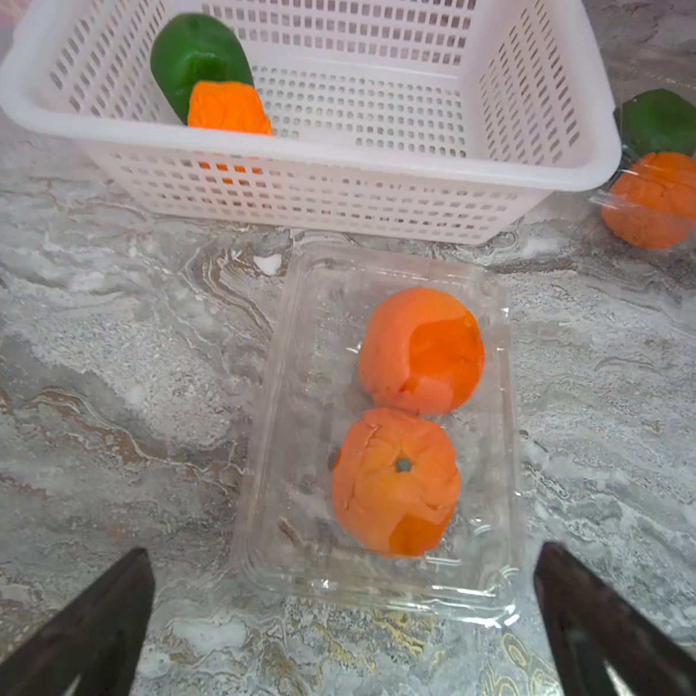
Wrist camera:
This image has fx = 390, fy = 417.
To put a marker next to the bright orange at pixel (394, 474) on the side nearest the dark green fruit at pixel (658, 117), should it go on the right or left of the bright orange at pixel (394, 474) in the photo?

Right.

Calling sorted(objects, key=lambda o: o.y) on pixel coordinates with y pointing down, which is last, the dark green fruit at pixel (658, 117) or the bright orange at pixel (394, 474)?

The bright orange.

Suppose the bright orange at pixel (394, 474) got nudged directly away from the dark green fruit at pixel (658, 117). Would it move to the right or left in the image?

Left.

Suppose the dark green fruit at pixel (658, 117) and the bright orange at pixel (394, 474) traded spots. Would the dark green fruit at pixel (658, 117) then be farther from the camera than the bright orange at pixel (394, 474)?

No.

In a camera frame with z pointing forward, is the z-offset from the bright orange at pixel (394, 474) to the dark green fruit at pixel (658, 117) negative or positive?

Positive.

